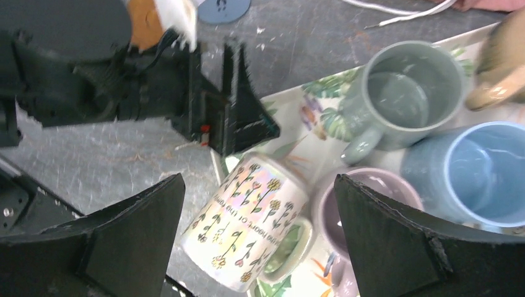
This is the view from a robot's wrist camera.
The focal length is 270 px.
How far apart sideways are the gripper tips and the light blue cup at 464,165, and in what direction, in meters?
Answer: Measured left/right from the fingertips, the light blue cup at 464,165 sits 0.227 m to the right.
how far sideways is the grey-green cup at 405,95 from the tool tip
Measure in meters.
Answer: I need to move sideways to line up with the grey-green cup at 405,95, and the move is 0.166 m to the right.
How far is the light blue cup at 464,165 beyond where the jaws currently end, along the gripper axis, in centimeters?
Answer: Along the tool axis, the light blue cup at 464,165 sits beyond the tool tip by 9.1 cm.
